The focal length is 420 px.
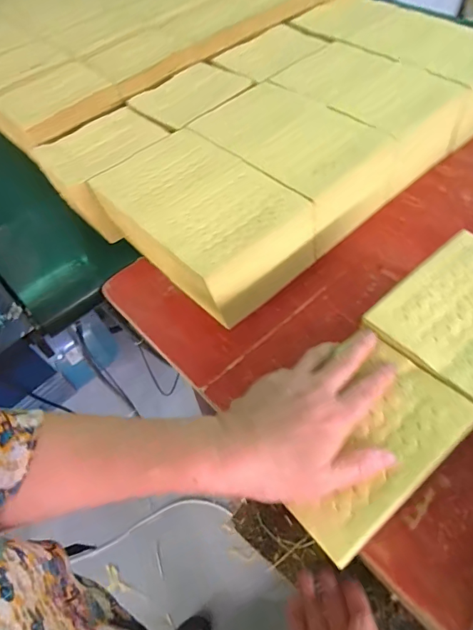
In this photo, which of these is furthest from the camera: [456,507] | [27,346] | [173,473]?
[27,346]

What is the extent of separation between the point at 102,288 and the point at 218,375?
0.710ft

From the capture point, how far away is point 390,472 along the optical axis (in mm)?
314

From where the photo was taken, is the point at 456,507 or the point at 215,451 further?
the point at 456,507

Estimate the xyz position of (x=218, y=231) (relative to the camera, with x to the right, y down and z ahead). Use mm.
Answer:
(-20, -94, 477)

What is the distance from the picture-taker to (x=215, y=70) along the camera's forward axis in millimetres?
693

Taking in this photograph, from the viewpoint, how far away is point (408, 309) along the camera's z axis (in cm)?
39.0

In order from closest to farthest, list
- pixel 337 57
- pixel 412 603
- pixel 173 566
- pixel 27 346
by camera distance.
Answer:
pixel 412 603
pixel 27 346
pixel 337 57
pixel 173 566

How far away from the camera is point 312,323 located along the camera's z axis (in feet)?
1.743

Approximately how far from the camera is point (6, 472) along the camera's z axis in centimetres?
27.3

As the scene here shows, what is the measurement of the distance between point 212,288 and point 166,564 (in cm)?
100.0

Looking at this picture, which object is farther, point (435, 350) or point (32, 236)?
point (32, 236)

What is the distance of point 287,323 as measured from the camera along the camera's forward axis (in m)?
0.532

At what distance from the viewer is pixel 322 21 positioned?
77.5 centimetres

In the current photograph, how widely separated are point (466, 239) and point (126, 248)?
437mm

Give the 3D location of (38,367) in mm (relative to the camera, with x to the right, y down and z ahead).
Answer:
(-268, 71, 572)

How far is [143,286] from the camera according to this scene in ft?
1.916

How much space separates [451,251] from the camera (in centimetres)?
42.0

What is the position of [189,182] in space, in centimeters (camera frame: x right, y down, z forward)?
(-5.9, -16.4, 52.5)

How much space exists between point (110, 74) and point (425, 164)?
0.523 m

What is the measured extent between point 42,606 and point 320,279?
1.461 ft

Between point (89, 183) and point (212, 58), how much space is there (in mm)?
370

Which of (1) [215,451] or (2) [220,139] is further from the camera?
(2) [220,139]
